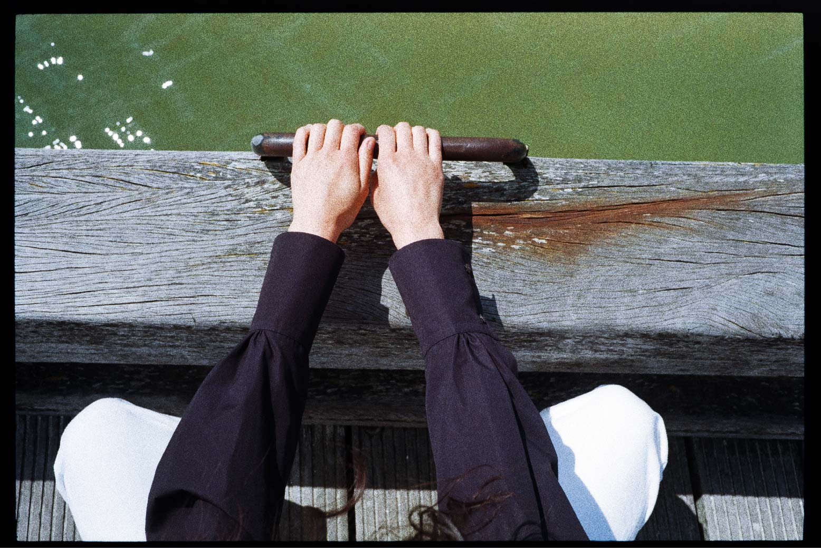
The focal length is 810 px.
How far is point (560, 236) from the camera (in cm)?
81.6
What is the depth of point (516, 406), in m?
0.73
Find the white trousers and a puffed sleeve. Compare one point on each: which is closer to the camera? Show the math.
White trousers: pixel (575, 430), depth ≈ 85.4 cm
Puffed sleeve: pixel (249, 410), depth ≈ 69.8 cm
Comparison: 69.8 < 85.4
Answer: puffed sleeve
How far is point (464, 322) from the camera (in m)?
0.74
